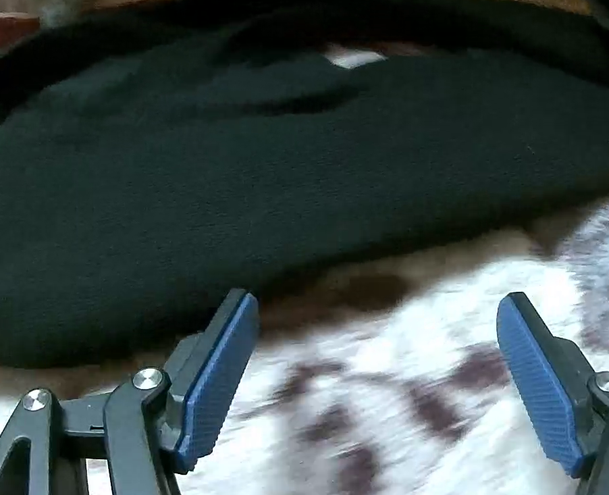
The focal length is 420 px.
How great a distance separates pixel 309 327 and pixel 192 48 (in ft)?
0.628

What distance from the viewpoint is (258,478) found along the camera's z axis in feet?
0.402

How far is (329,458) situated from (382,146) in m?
0.124

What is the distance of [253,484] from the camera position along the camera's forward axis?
12.2cm

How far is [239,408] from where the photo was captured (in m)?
0.136

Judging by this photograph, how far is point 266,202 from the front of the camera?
162mm

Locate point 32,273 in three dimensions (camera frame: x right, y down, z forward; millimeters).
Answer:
(-119, 15, 153)

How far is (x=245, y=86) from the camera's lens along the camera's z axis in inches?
8.21

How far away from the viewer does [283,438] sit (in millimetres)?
128

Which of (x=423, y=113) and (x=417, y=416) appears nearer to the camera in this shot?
(x=417, y=416)

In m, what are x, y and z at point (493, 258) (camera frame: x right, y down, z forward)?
(0.071, 0.006, 0.147)

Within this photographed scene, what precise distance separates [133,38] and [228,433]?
26.1 cm

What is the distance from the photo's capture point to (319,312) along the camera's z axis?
0.485 feet

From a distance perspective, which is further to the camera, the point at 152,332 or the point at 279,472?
the point at 152,332

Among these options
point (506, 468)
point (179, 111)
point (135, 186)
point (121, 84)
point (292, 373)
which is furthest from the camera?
point (121, 84)

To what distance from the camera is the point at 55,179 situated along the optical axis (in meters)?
0.185

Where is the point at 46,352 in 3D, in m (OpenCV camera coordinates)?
(-0.107, 0.045, 0.143)

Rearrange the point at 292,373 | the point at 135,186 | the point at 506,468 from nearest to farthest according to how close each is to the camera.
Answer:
the point at 506,468
the point at 292,373
the point at 135,186

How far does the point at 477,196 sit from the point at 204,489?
145 millimetres

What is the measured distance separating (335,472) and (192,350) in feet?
0.211

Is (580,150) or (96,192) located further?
(96,192)

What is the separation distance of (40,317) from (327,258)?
11.9cm

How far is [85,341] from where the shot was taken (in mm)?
143
